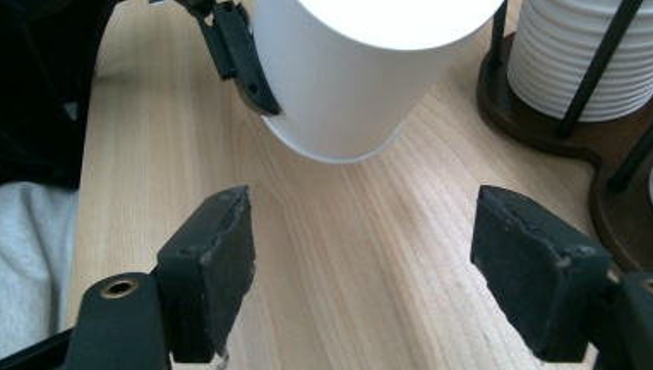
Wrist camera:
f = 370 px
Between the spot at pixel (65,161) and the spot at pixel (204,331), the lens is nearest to the spot at pixel (204,331).
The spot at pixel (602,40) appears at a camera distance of 151 millimeters.
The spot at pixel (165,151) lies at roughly 272 millimeters from the camera.
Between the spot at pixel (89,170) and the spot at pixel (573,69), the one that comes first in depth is the spot at pixel (573,69).
